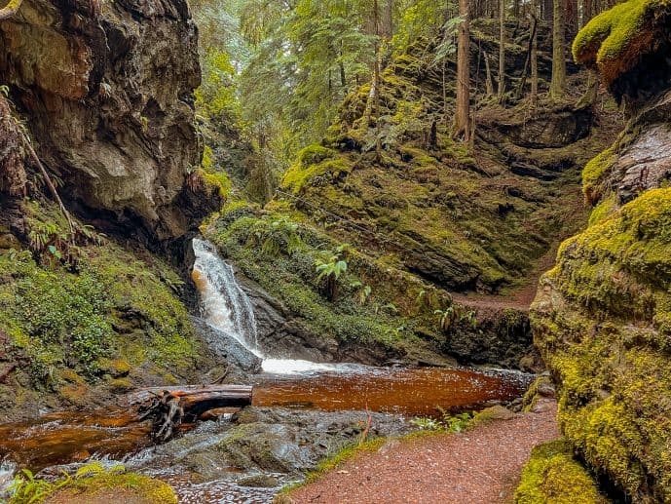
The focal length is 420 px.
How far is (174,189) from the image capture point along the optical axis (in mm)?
13547

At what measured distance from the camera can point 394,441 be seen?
5.69 metres

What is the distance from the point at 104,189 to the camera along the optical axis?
37.7 feet

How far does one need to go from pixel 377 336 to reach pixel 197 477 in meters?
9.65

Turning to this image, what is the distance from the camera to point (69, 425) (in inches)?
254

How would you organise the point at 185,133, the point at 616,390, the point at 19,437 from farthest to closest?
1. the point at 185,133
2. the point at 19,437
3. the point at 616,390

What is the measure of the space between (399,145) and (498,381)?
12535 mm

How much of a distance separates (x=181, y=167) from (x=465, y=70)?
13.2m

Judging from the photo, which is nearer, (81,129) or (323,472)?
(323,472)

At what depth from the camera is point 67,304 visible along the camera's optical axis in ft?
28.4

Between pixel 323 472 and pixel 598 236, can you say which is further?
pixel 323 472

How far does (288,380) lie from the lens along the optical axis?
10.6 metres

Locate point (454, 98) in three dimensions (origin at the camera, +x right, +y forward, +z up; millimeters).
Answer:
(6575, 23484, 8461)

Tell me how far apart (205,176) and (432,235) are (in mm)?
9056

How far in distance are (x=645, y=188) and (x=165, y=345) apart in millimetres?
10698

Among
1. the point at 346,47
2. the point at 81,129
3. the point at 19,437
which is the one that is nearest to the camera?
the point at 19,437

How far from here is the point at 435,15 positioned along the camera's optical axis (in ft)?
77.4

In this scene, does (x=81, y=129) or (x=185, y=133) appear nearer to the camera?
(x=81, y=129)

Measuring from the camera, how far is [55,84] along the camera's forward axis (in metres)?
9.55

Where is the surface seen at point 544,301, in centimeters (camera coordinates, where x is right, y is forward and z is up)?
(239, 484, -57)

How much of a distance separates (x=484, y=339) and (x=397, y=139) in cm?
1074

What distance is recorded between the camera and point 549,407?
23.1 feet

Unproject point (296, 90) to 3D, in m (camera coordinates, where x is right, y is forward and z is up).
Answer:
(-1.94, 21.19, 8.07)
